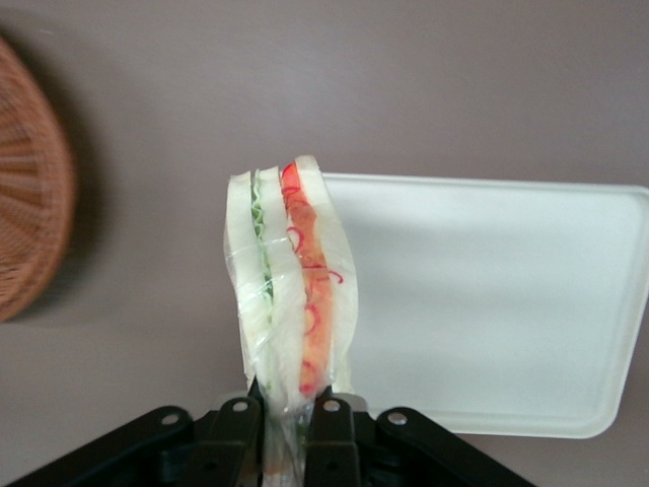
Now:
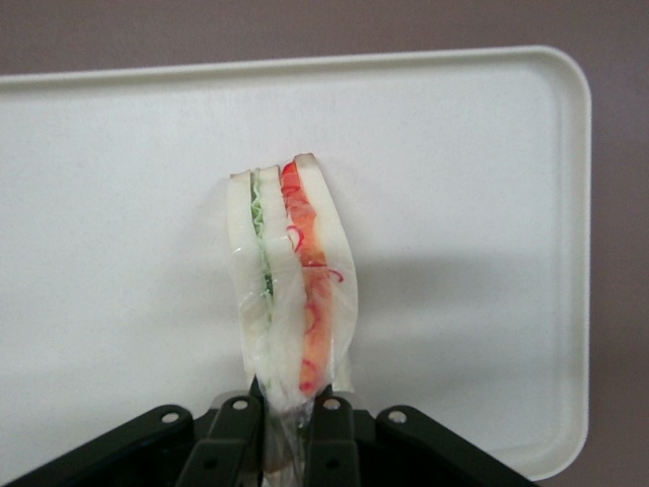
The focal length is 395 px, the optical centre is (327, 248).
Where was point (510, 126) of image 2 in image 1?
[609, 229]
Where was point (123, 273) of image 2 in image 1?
[364, 281]
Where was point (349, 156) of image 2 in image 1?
[505, 234]
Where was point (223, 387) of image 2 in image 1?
[403, 350]
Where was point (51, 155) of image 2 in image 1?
[340, 213]
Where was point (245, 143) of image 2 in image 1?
[448, 220]
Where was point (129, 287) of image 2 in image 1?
[365, 289]
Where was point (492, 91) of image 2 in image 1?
[603, 207]
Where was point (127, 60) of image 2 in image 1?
[392, 165]
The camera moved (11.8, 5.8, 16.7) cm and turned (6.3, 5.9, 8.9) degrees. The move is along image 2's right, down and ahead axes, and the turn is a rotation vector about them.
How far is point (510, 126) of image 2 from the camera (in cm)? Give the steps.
Match in image 1: (609, 229)
Lens distortion: small
Corrected for the turn = (609, 229) rotated by (-6.3, -5.9, -8.9) degrees = (548, 235)
Parallax in y = 235 - 126 = 109 px
Pixels from centre = 235 - 248 = -13 px
Depth = (focal length * move down - pixels from centre * move ahead) / parallax = (395 * 5.8 - (-13) * 16.7) / 109 = (2291 - (-217.1)) / 109 = 2508.1 / 109 = 23.0 cm
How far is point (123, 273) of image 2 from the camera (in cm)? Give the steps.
Match in image 1: (364, 281)
Lens distortion: small
Corrected for the turn = (364, 281) rotated by (-6.3, -5.9, -8.9) degrees = (332, 322)
Parallax in x = 332 - 123 = 209 px
Pixels from centre = 332 - 327 = 5 px
Depth = (focal length * move right - pixels from centre * move ahead) / parallax = (395 * 11.8 - 5 * 16.7) / 209 = (4661 - 83.5) / 209 = 4577.5 / 209 = 21.9 cm
